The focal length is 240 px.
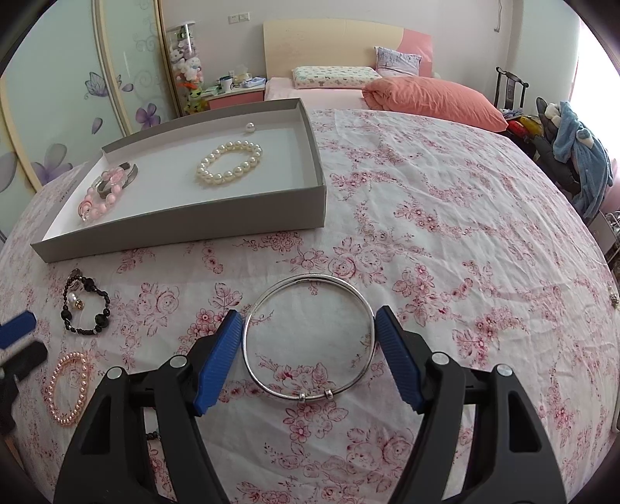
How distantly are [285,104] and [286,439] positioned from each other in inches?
12.99

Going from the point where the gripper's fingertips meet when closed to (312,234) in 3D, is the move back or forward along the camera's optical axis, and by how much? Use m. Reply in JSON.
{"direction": "forward", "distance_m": 0.031}

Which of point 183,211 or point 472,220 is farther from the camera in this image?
point 472,220

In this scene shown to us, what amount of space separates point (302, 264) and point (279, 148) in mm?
148

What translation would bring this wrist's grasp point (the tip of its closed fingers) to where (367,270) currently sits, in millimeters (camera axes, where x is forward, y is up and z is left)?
(12, 25, -34)

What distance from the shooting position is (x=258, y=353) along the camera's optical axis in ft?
0.367

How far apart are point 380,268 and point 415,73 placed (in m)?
2.223

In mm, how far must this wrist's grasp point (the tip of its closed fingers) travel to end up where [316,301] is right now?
10

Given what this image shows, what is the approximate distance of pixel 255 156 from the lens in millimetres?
212

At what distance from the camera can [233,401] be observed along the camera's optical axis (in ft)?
0.314

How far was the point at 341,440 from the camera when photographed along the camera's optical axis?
0.274ft

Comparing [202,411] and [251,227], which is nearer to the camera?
[202,411]

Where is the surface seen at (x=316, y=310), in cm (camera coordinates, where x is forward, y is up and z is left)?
(12.6, -3.2, -0.4)

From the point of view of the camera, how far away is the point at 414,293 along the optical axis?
0.427 ft

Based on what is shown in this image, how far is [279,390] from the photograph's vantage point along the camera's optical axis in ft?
0.328

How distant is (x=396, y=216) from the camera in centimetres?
17.0

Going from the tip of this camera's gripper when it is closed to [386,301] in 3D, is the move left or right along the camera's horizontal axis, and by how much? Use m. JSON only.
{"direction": "right", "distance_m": 0.042}

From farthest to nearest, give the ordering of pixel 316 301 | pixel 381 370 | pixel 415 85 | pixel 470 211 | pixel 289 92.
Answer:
1. pixel 289 92
2. pixel 415 85
3. pixel 470 211
4. pixel 316 301
5. pixel 381 370

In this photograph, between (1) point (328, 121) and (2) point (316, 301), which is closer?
(2) point (316, 301)

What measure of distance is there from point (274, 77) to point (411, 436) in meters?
2.194

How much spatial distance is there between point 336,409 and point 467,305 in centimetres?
9.9

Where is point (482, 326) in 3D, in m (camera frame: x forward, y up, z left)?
(0.113, -0.046, -0.105)

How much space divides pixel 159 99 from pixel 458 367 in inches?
88.55

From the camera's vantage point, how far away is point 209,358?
0.254ft

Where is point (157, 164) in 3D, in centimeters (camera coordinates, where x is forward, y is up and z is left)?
(23.6, 10.7, 18.6)

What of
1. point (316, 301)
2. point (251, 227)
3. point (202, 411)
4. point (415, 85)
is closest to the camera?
point (202, 411)

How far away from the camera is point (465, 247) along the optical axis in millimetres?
151
